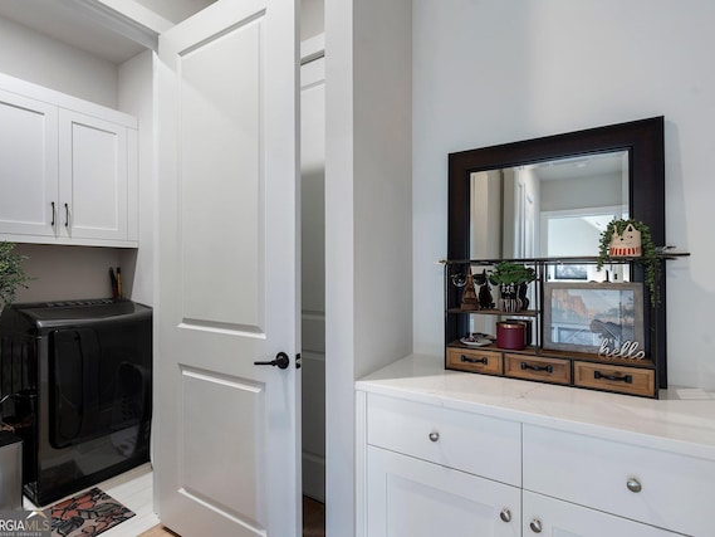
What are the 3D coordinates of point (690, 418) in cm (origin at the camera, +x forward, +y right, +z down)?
(97, 83, 37)

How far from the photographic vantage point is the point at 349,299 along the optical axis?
54.5 inches

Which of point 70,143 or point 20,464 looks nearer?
point 20,464

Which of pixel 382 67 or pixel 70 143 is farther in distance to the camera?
pixel 70 143

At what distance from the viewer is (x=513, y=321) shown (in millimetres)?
1454

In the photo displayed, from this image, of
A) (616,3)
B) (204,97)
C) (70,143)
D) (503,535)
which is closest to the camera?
(503,535)

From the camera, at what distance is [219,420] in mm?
1649

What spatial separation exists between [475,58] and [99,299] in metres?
2.75

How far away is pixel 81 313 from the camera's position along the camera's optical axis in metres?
2.33

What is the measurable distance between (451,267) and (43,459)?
7.43ft

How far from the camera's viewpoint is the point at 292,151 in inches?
55.1

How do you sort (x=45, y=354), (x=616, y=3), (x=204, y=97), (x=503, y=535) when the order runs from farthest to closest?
(x=45, y=354) → (x=204, y=97) → (x=616, y=3) → (x=503, y=535)

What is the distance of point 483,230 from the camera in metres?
1.60

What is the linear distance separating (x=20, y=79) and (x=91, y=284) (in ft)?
4.20

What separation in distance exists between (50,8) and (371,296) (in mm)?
2558

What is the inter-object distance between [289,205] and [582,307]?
1043 millimetres

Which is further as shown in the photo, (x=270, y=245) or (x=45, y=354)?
(x=45, y=354)

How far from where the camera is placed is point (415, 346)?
5.85 feet

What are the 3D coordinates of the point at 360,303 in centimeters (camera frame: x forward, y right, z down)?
(141, 1, 12)

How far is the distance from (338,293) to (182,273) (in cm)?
78

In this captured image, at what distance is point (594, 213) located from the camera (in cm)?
138

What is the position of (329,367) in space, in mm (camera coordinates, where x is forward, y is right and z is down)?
(1439, -97, 355)

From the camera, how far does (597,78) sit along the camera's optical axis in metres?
1.38
